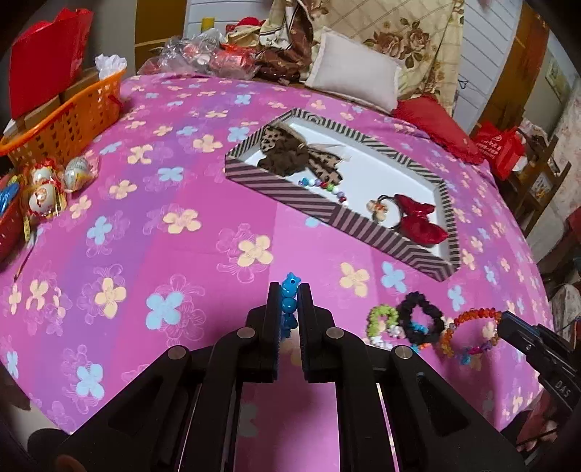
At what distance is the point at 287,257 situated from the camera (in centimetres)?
22.8

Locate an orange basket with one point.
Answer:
(65, 123)

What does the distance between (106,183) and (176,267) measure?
192 mm

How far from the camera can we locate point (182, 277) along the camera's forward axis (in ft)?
0.630

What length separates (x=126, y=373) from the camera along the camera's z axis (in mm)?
126

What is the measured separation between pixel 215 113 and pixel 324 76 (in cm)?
59.0

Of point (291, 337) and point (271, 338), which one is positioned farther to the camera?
point (291, 337)

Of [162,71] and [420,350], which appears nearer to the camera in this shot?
[420,350]

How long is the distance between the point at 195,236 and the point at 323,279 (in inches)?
5.49

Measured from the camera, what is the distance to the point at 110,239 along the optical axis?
0.194m

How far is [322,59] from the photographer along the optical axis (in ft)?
2.358

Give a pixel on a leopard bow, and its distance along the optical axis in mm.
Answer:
(290,152), 306 mm

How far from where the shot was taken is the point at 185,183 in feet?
0.863

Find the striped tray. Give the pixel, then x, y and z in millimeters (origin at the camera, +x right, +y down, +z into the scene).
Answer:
[290, 197], at (4, -46, 258)

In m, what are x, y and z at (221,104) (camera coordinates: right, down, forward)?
(-0.150, -0.304, 0.431)

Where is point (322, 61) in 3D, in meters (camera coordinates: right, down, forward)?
(0.148, -0.738, 0.719)

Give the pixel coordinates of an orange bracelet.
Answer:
(468, 334)

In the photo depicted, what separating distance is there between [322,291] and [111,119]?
532 mm

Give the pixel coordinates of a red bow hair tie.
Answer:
[417,218]

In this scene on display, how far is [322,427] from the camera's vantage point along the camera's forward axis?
0.439 feet

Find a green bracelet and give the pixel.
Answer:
(381,319)

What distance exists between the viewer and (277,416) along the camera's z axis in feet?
0.445

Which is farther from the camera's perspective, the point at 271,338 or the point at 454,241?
the point at 454,241
